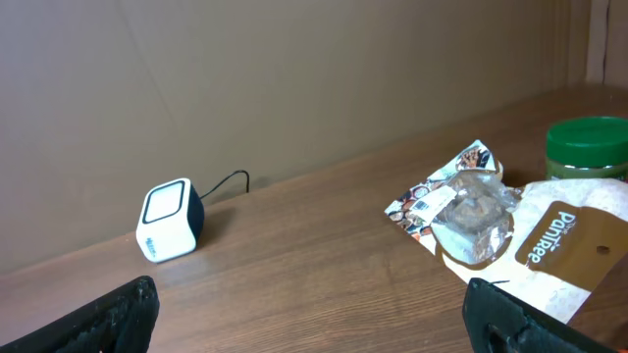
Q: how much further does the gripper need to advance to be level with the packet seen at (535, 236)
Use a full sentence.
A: The packet seen at (535, 236) lies ahead of the gripper tips, along the gripper axis, by 0.163 meters.
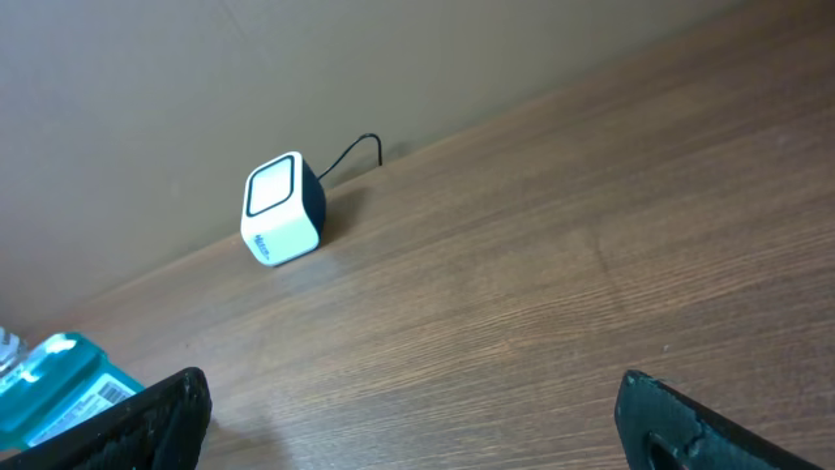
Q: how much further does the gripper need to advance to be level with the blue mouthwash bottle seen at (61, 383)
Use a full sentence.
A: The blue mouthwash bottle seen at (61, 383) lies ahead of the gripper tips, along the gripper axis, by 0.143 meters.
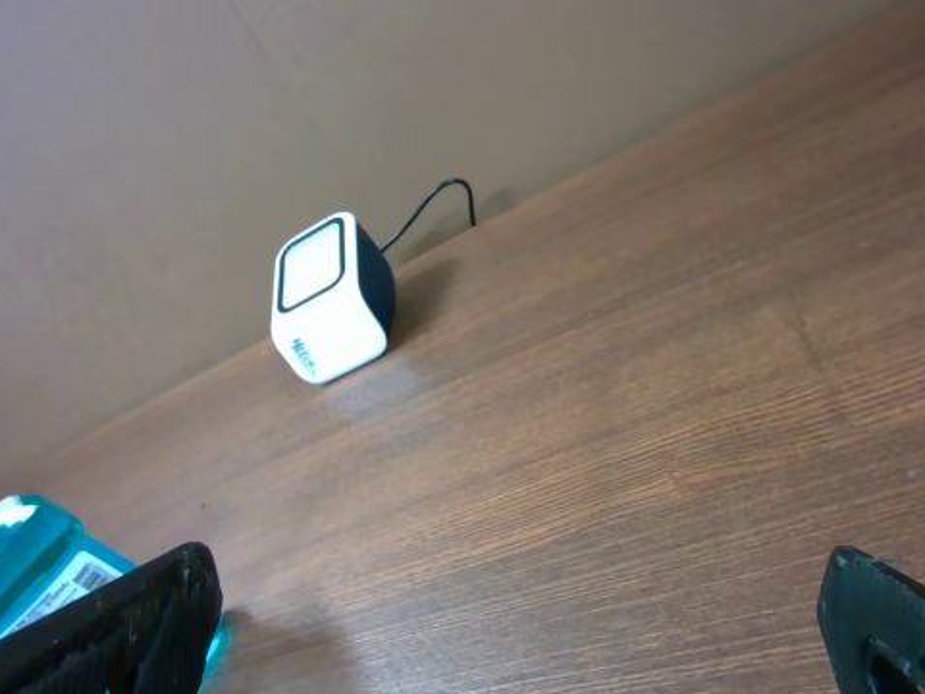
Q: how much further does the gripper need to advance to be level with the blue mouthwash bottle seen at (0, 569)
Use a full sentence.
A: The blue mouthwash bottle seen at (0, 569) lies ahead of the gripper tips, along the gripper axis, by 0.141 meters.
